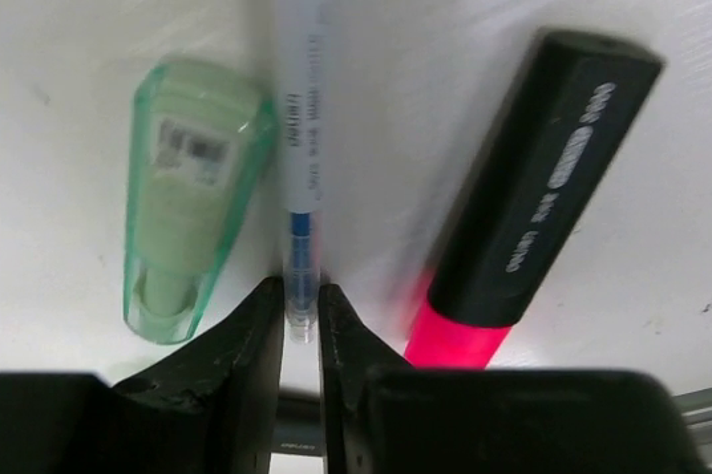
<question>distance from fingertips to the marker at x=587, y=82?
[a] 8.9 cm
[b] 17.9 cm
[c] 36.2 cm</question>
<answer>[a]</answer>
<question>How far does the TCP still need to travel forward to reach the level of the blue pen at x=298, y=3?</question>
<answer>0.7 cm</answer>
